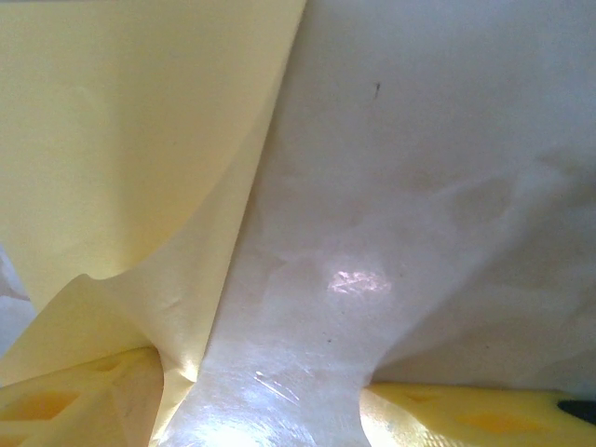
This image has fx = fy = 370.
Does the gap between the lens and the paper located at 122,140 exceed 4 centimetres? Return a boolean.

True

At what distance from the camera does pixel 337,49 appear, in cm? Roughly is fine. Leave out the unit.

5

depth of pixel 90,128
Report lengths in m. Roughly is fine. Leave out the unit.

0.07

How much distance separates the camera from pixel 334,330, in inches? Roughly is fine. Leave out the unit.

3

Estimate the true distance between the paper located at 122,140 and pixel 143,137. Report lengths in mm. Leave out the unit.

5

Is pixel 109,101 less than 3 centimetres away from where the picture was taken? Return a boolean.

False

